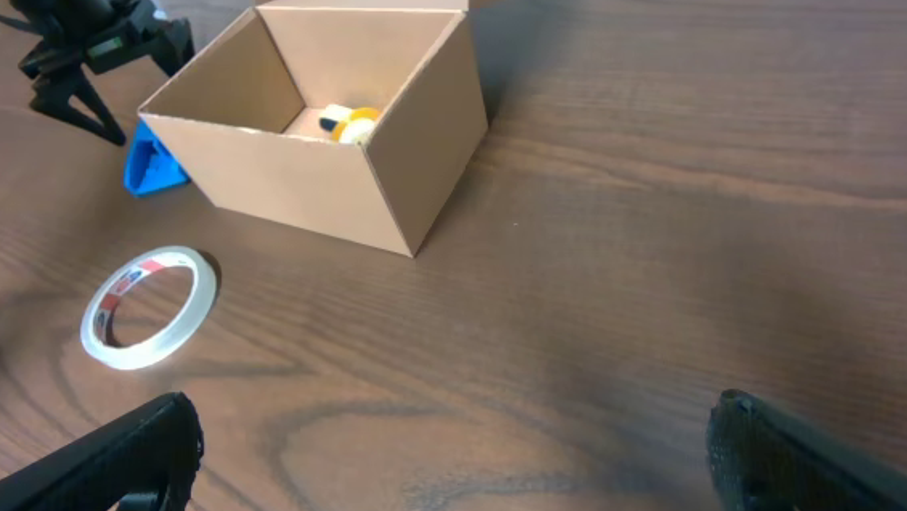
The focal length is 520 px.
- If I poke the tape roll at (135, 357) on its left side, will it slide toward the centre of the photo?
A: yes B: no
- A
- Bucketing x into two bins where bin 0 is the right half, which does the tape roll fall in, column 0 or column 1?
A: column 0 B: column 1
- B
